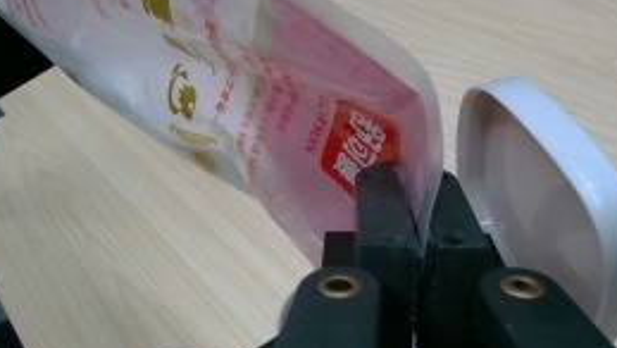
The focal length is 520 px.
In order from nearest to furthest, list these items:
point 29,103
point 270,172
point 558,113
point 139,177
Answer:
point 558,113, point 270,172, point 139,177, point 29,103

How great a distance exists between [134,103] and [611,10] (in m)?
0.411

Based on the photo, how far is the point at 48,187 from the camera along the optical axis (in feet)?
1.466

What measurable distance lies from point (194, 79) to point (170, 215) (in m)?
0.243

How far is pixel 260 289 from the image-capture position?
1.073ft

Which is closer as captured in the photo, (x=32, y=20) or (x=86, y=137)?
(x=32, y=20)

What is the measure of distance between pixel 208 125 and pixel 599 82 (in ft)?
1.061

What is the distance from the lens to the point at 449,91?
400 millimetres

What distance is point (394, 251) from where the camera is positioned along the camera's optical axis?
3.05 inches

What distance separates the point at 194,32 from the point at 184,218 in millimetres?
252

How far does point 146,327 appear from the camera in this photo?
33.2cm

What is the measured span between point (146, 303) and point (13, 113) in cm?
30.6

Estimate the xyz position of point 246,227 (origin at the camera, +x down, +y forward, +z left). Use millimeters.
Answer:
(37, 363, 42)

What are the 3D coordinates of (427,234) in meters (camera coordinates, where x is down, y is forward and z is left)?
(0.010, 0.082, -0.019)

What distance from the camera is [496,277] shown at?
0.071 metres

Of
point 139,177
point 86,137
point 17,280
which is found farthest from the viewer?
point 86,137

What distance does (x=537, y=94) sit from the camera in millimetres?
128

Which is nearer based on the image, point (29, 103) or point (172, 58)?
point (172, 58)

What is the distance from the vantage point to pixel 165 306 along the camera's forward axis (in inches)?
13.31

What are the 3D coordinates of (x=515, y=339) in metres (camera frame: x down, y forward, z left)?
(0.019, 0.059, -0.024)

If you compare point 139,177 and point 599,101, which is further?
point 139,177

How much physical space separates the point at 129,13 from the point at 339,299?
125mm

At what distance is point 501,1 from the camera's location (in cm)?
46.1
